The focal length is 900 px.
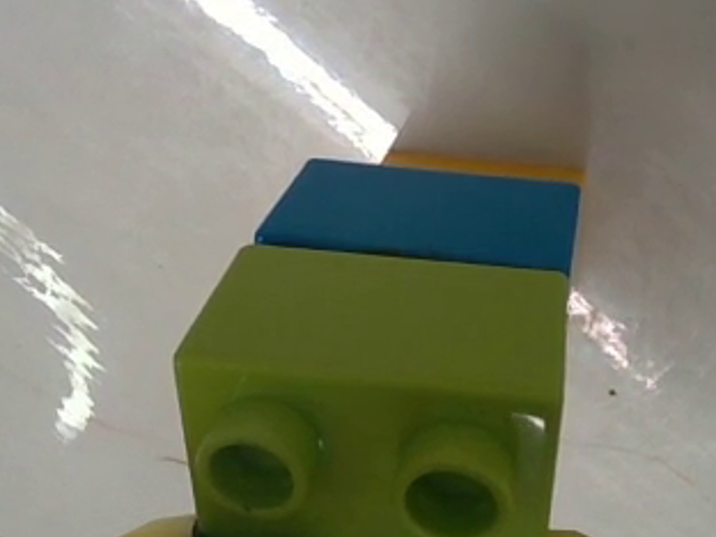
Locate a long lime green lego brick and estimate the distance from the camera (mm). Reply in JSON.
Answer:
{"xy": [382, 457], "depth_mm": 75}

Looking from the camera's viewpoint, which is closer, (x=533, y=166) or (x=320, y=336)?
(x=320, y=336)

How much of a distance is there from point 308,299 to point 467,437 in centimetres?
2.0

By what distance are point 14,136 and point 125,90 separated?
0.03 m

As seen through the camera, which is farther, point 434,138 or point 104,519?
point 104,519

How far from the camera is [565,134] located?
137mm

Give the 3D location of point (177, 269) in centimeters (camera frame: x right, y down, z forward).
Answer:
(-3.4, 0.0, 17.1)

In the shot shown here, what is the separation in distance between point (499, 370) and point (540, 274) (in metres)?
0.01

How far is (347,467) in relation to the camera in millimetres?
76

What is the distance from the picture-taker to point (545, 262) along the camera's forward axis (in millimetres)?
90

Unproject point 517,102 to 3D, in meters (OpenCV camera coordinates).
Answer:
(0.024, -0.025, 0.136)

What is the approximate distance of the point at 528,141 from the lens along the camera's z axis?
13.9 centimetres

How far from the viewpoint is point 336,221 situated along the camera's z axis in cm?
9.7

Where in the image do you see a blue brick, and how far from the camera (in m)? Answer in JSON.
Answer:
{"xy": [425, 216], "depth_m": 0.098}

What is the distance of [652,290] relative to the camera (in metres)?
0.15

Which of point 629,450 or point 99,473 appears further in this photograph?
point 99,473

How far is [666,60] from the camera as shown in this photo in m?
0.13

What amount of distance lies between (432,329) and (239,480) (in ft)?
0.07

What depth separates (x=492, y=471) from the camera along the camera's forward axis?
71mm
